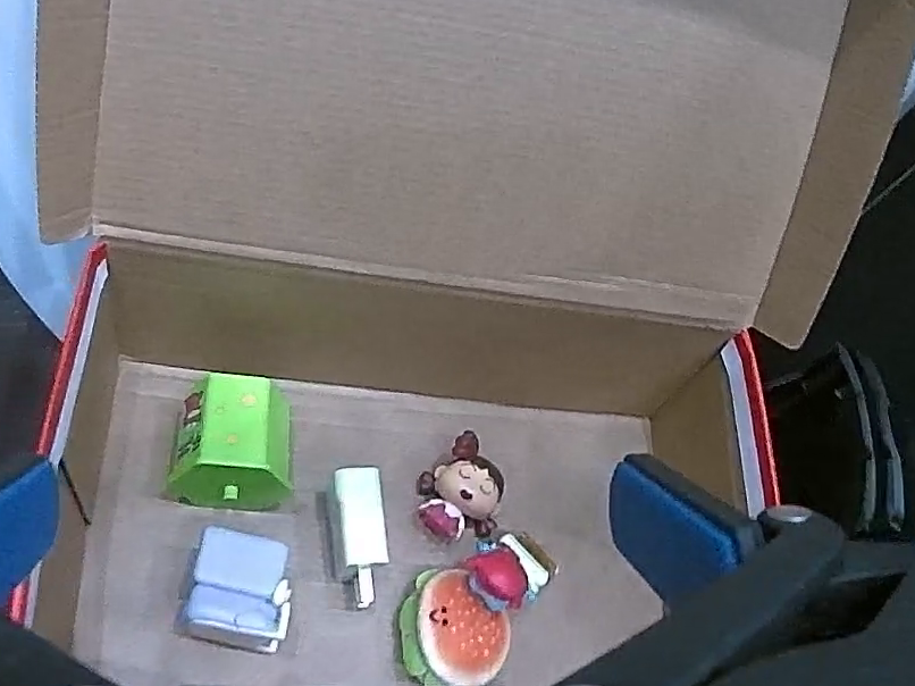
Euclidean distance the green toy house seen at (x=229, y=458) to the burger toy seen at (x=450, y=637): 0.128 metres.
width of the green toy house in scene: 0.054 metres.
viewer distance to the green toy house: 0.374 metres.
